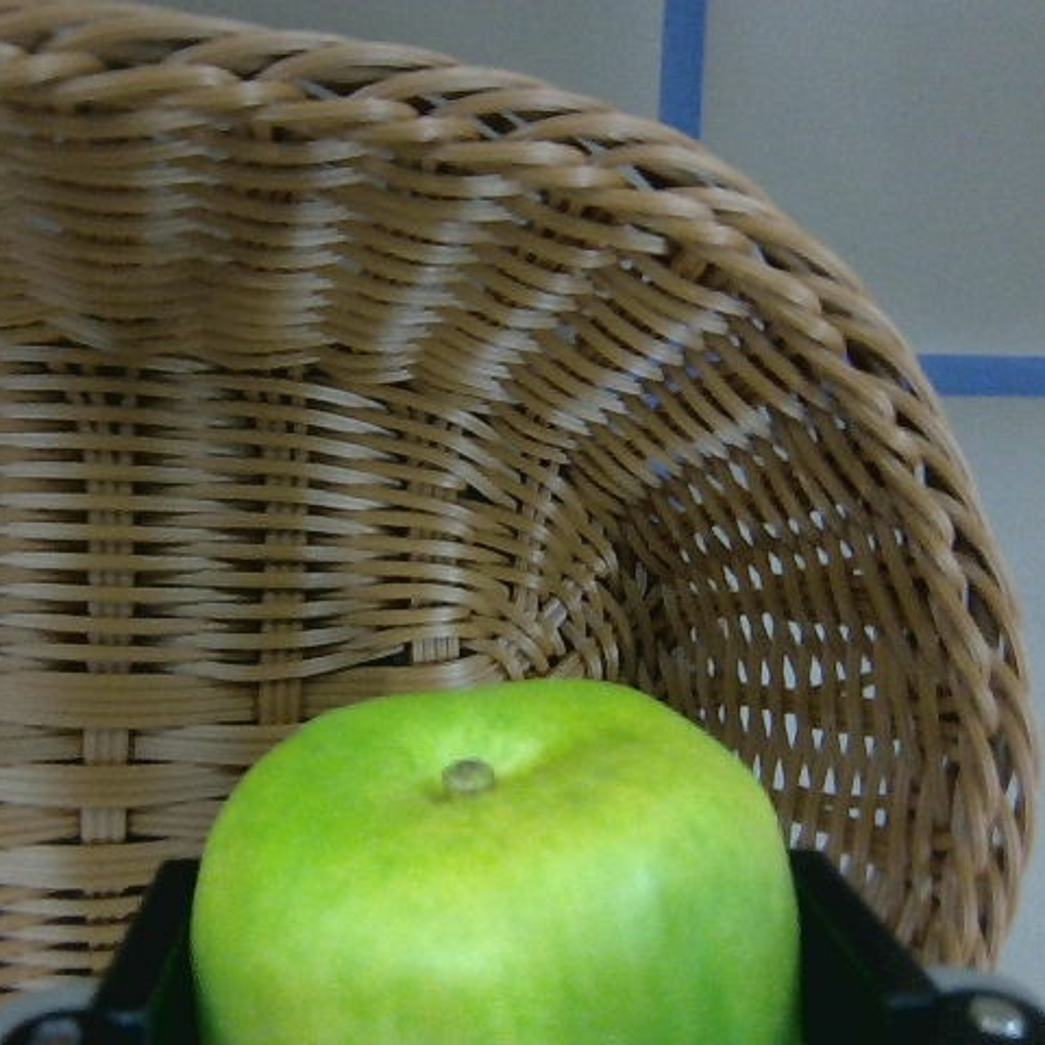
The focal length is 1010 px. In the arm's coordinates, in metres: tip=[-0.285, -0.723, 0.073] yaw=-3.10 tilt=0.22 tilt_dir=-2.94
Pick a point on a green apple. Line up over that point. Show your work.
Green apple: pixel (517, 861)
Going straight down, the gripper lands at: (405, 767)
Error right in the image ~ -0.008 m (measured parallel to the ground, though from here the point appears right of the landing spot)
Error up in the image ~ 0.020 m (measured parallel to the ground, though from here the point appears below the landing spot)
Image right, in the arm's axes = (cos(yaw), sin(yaw)) = (cos(-3.10), sin(-3.10)) = (-0.999, -0.042)
Image up, in the arm's axes = (-sin(yaw), cos(yaw)) = (0.042, -0.999)
Move = error right * image right + error up * image up = -0.008 * (-0.999, -0.042) + 0.020 * (0.042, -0.999) = (0.009, -0.020) m
Target = tip + move = (-0.285, -0.723) + (0.009, -0.020) = (-0.276, -0.743) m
Length of the move = sqrt(0.009**2 + (-0.020)**2) = 0.022 m
Lined up already (within 0.02 m)? 0.022 >= 0.02, so no
